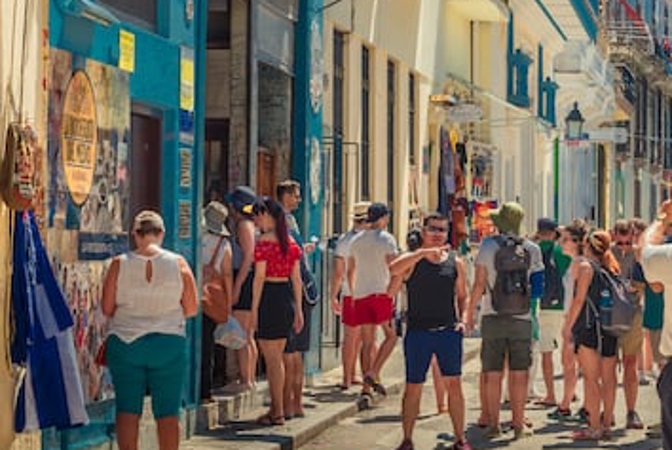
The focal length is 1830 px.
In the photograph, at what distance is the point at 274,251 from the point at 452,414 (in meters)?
2.34

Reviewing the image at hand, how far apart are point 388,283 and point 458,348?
2.30 m

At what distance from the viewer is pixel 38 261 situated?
33.1ft

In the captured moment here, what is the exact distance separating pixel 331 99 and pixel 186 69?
5899mm

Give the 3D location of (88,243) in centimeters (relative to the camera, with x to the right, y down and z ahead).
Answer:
(-153, 11, 1155)

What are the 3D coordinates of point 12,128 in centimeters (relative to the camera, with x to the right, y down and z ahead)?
(-171, -52, 986)

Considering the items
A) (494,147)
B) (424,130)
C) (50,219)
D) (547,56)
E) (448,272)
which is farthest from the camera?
(547,56)

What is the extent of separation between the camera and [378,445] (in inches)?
538

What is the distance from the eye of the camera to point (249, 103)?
16.2 metres

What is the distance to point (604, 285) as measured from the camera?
14.2 m

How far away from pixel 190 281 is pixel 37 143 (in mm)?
1343

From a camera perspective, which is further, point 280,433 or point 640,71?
point 640,71

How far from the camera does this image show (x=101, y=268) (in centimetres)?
1180

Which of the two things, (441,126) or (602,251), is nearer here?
(602,251)

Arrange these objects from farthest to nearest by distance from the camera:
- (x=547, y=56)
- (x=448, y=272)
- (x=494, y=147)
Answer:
(x=547, y=56), (x=494, y=147), (x=448, y=272)

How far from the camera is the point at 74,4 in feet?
36.5

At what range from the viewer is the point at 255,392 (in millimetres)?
15440

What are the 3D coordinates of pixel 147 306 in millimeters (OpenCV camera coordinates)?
(-1100, 475, 10860)

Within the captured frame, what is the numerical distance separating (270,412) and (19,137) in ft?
16.0

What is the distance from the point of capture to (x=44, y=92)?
34.8ft

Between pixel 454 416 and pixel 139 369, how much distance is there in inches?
116

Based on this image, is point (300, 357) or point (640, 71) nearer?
point (300, 357)

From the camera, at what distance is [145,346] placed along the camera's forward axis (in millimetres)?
10871
